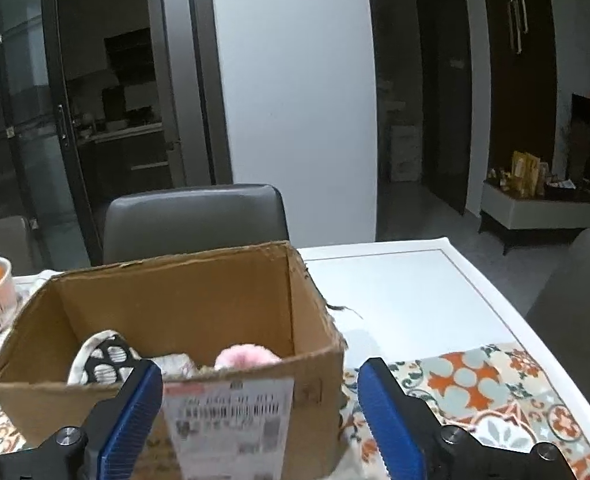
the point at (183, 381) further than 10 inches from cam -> no
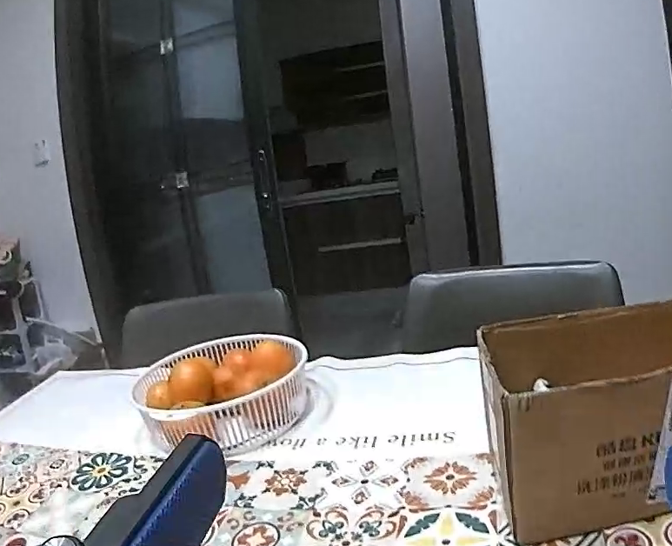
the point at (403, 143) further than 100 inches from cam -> no
